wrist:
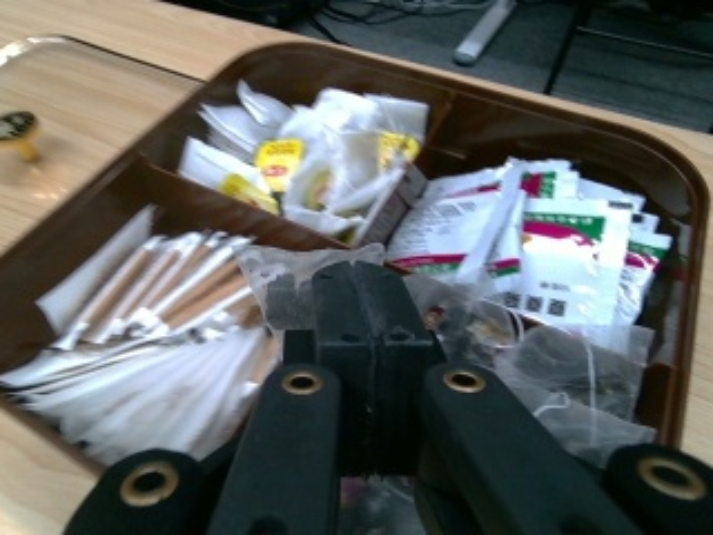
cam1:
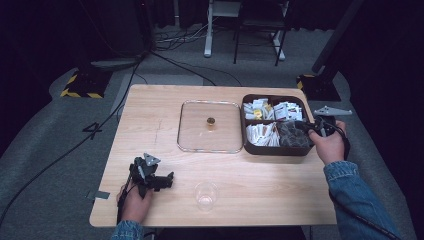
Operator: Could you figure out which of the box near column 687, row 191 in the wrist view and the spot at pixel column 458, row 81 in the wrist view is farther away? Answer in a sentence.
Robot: Depth comparison of the box near column 687, row 191 in the wrist view and the spot at pixel column 458, row 81 in the wrist view: the farther is the spot at pixel column 458, row 81 in the wrist view.
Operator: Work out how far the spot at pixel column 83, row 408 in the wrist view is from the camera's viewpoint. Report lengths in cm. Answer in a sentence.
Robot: The camera's distance to the spot at pixel column 83, row 408 in the wrist view comes out to 16.7 centimetres.
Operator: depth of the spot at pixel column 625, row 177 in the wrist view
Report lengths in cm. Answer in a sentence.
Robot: The camera sees the spot at pixel column 625, row 177 in the wrist view at a depth of 26.2 centimetres.
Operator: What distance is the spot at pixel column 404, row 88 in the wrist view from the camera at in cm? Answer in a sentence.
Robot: Seen from the camera, the spot at pixel column 404, row 88 in the wrist view lies at a depth of 29.0 centimetres.
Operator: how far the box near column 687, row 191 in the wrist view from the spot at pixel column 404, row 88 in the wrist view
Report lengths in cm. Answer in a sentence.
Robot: distance from the box near column 687, row 191 in the wrist view to the spot at pixel column 404, row 88 in the wrist view is roughly 15.2 centimetres
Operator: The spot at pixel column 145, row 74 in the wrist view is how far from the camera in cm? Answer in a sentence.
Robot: The spot at pixel column 145, row 74 in the wrist view appears at a camera distance of 38.0 centimetres.
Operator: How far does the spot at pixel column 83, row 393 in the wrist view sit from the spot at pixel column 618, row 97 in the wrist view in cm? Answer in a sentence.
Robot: The distance of the spot at pixel column 618, row 97 in the wrist view from the spot at pixel column 83, row 393 in the wrist view is about 172.1 centimetres.
